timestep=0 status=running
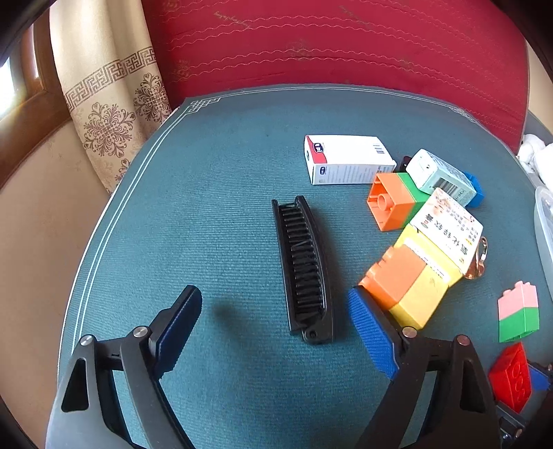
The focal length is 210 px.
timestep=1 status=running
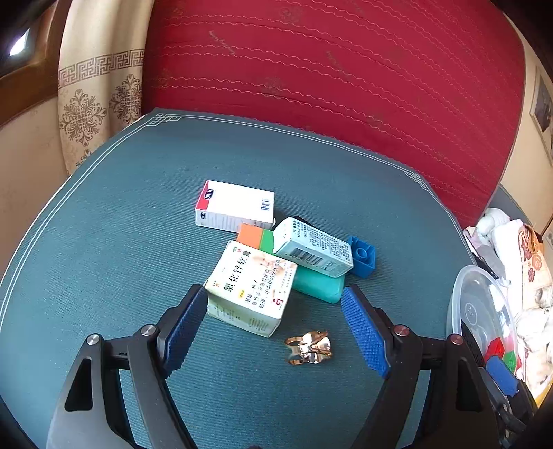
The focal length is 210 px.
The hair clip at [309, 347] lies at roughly 13.4 centimeters from the camera.
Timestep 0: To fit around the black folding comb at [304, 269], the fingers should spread 2.4 centimeters.
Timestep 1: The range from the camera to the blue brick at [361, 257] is 19.4 centimeters.
